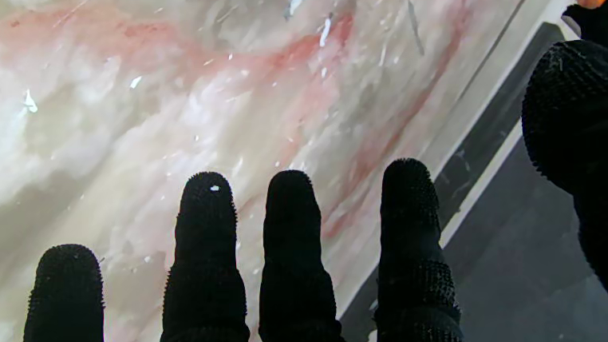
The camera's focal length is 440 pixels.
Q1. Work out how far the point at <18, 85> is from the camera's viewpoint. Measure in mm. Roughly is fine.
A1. 132 millimetres

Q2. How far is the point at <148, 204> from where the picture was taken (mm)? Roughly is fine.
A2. 209 millimetres

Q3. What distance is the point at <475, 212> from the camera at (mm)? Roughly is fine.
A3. 538 millimetres

